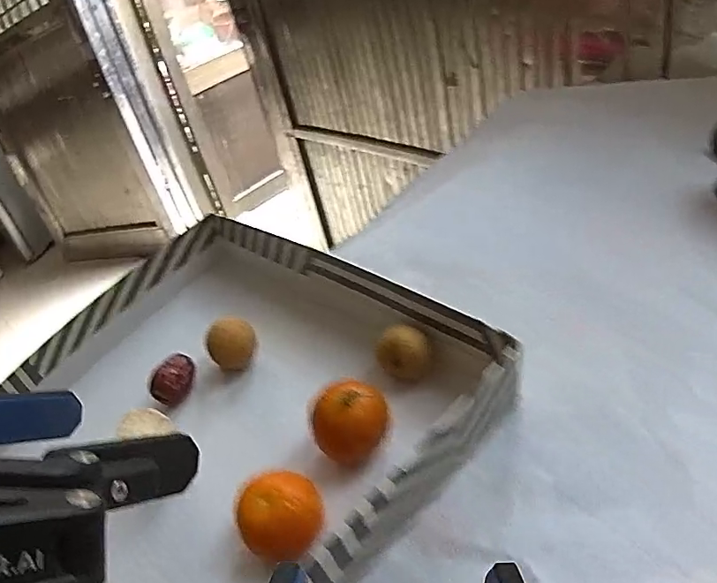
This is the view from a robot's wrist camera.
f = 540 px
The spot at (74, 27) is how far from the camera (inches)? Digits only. 56.6
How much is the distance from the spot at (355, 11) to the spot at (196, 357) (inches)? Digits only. 28.3
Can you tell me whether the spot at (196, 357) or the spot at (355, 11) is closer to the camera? spot at (196, 357)
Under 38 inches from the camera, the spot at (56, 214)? No.
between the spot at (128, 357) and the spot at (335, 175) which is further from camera spot at (335, 175)
